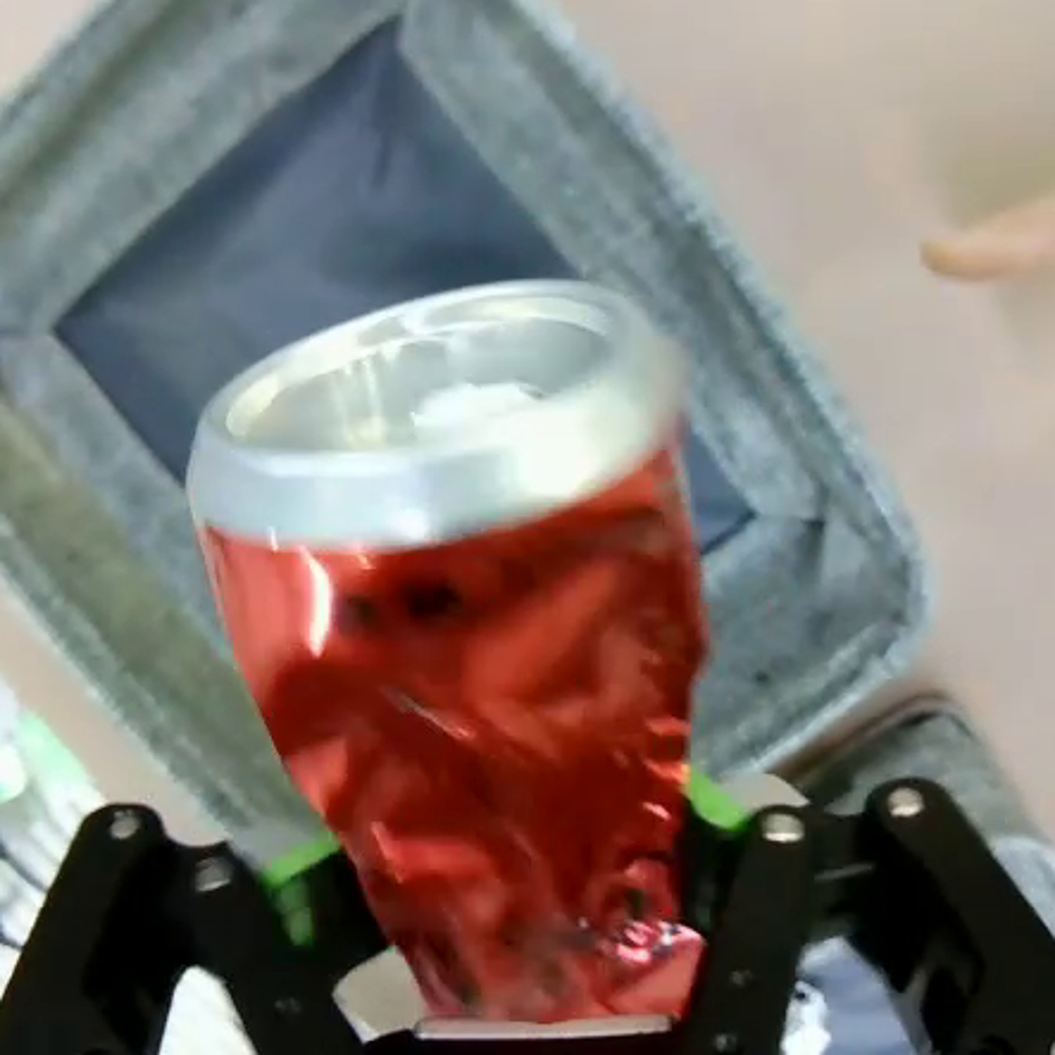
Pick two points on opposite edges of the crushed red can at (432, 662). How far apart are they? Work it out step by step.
Physical size ≈ 5.0 cm
Endpoints: (246, 679), (706, 638)
Size in pixels = √((706 - 246)² + (679 - 638)²) = 462 px
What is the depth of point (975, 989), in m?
0.07
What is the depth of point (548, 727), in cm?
8.5
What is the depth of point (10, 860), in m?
0.52
